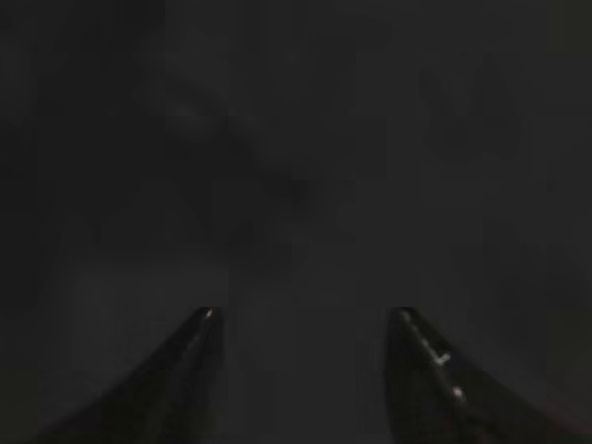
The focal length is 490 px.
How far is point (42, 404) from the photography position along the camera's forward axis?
0.22m

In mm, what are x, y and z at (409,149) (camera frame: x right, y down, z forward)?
(51, -33, 219)

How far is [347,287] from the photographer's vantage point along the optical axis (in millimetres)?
224

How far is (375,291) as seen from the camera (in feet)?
0.74

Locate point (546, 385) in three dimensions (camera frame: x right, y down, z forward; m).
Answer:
(0.119, 0.078, 0.237)

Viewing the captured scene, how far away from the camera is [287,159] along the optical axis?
215mm

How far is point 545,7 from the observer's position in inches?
8.51

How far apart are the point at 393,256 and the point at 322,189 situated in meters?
0.04

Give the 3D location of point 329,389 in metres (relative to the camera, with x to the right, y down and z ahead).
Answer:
(0.015, 0.077, 0.229)

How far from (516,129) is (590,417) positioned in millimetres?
144

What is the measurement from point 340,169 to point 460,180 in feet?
0.18

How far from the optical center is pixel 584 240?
0.23m

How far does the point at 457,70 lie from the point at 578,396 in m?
0.17

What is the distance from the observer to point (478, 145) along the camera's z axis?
0.22 metres

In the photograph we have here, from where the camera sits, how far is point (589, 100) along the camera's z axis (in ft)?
0.73

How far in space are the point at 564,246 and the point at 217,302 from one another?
0.532ft

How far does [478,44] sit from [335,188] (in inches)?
3.51

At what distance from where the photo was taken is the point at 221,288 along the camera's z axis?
0.22 meters
